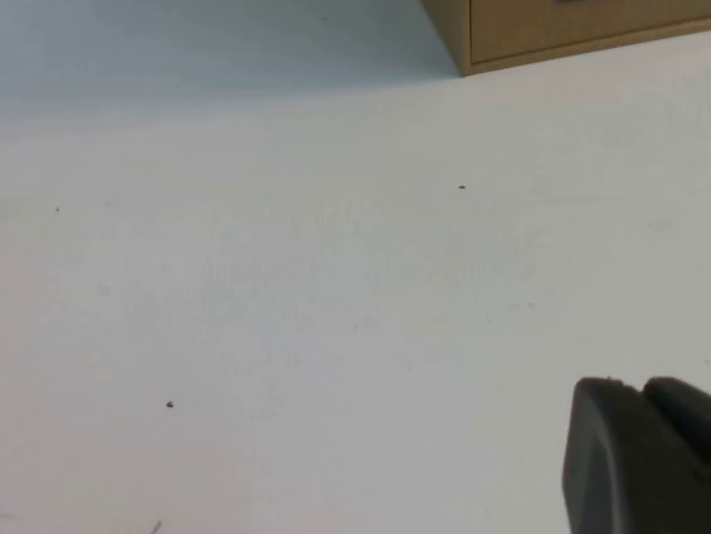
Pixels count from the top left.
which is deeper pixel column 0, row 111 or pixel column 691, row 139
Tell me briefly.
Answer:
Pixel column 0, row 111, by depth.
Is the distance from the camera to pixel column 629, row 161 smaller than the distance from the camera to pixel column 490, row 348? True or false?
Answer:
False
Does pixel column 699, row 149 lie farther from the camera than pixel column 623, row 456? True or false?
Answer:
True
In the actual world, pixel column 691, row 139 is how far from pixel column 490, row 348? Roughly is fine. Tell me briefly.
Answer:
Approximately 7 in.
